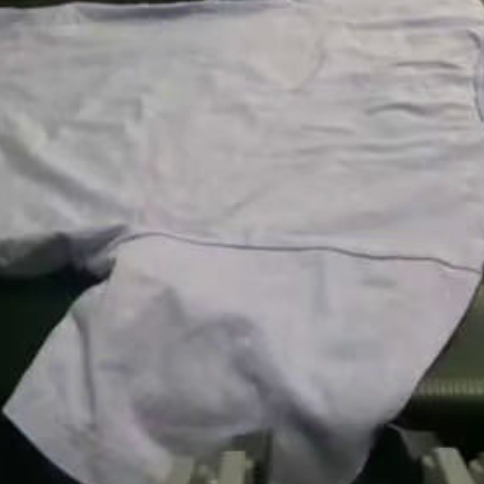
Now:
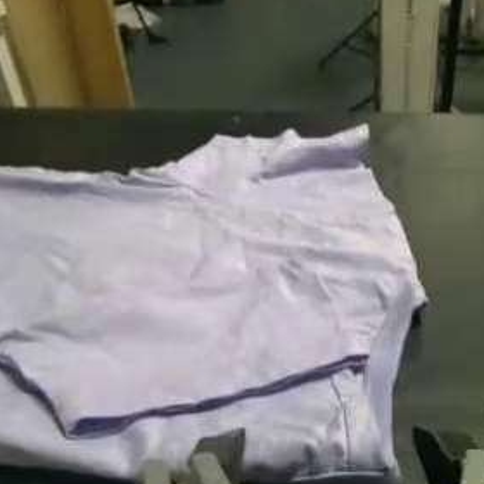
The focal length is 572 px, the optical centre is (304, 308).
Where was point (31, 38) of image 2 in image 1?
out of view
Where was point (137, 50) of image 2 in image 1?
out of view
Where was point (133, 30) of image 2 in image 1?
out of view
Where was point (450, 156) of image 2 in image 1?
out of view
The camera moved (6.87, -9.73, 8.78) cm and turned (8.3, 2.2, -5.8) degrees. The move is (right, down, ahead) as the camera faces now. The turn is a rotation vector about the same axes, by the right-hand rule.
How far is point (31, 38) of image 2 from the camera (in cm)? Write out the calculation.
Same point in image 1: out of view, so can't triangulate
Depth ≈ 197.7 cm
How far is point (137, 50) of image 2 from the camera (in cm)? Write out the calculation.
Same point in image 1: out of view, so can't triangulate
Depth ≈ 360.6 cm
